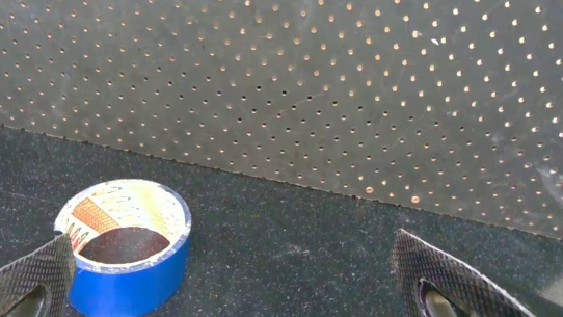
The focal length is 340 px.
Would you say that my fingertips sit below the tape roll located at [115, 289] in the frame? no
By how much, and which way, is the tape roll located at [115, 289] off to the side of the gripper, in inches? left 2.9 inches
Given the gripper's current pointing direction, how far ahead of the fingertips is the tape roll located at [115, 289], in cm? 6.6 centimetres
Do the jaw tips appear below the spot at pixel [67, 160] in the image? yes
